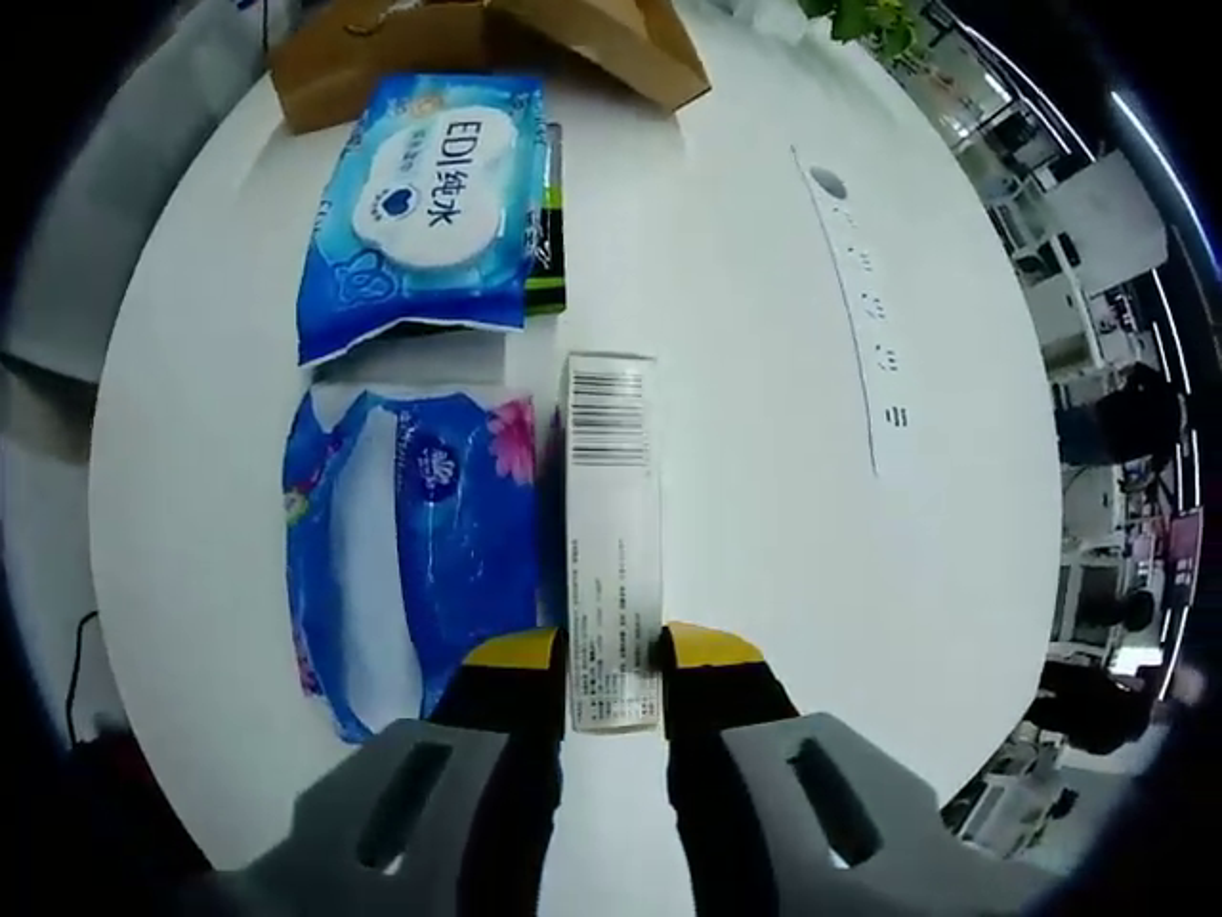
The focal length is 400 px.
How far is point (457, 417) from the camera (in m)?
0.116
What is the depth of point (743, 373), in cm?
20.0
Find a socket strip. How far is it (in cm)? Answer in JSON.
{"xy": [869, 325], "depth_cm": 23.4}
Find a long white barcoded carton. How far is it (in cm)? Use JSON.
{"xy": [611, 518], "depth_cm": 11.1}
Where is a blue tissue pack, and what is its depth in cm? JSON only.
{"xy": [413, 553], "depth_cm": 10.1}
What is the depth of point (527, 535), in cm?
12.5
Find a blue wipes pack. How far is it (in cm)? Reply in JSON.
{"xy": [430, 180], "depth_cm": 14.0}
